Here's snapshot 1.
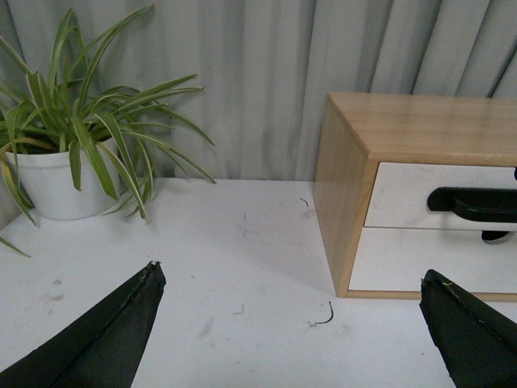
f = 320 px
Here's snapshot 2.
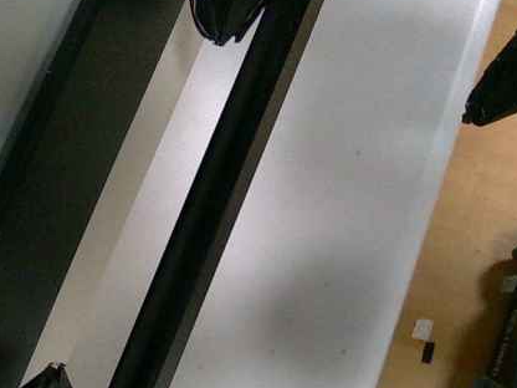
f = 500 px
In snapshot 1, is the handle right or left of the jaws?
right
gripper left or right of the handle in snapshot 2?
right
